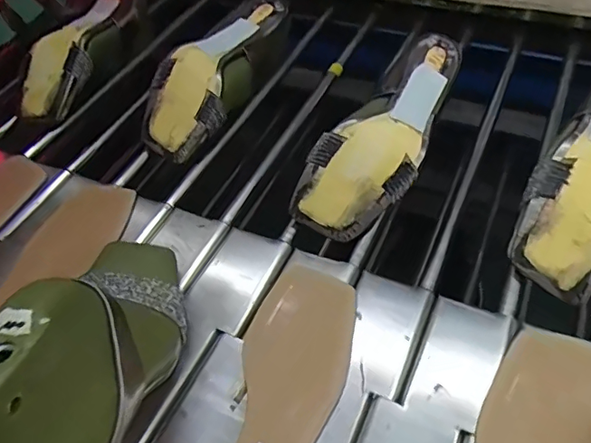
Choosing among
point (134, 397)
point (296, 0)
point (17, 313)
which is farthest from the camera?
point (296, 0)

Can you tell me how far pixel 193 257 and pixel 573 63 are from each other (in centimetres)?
48.8

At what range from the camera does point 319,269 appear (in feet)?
1.40

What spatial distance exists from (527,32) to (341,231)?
1.274ft

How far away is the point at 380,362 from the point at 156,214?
0.823 feet

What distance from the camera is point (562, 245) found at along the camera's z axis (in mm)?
398

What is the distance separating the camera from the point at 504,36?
64.0 cm

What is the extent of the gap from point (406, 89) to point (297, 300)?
22.1 cm

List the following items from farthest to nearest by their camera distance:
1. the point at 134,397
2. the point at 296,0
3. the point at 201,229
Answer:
the point at 296,0, the point at 201,229, the point at 134,397

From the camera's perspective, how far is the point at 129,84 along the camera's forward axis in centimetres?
67.7

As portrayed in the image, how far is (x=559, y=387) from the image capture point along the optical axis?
0.35 metres

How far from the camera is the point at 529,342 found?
377mm

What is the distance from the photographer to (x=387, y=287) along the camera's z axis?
0.42 m

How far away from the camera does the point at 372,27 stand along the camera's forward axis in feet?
2.21

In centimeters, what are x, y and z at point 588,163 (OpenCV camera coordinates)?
(22.6, -4.5, 39.8)

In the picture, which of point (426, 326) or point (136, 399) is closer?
point (136, 399)

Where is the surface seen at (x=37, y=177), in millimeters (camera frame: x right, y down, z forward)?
(-267, -46, 532)

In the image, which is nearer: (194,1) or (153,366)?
(153,366)

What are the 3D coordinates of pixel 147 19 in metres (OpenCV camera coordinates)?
(-0.193, -0.262, 0.663)

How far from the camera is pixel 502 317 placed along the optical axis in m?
0.40

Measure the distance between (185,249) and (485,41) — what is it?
0.46 meters

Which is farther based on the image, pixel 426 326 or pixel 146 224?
pixel 146 224

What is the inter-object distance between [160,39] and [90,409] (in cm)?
55.9
